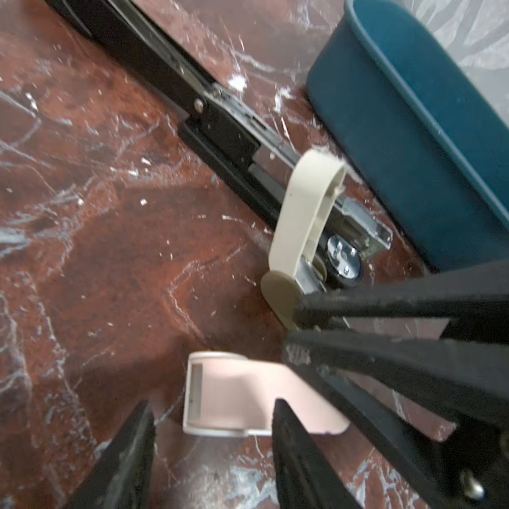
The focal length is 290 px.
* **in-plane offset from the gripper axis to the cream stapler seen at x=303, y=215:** 4.0 centimetres right / 4.6 centimetres up
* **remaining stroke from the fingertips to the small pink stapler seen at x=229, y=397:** 1.1 centimetres
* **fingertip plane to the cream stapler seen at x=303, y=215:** 5.4 centimetres
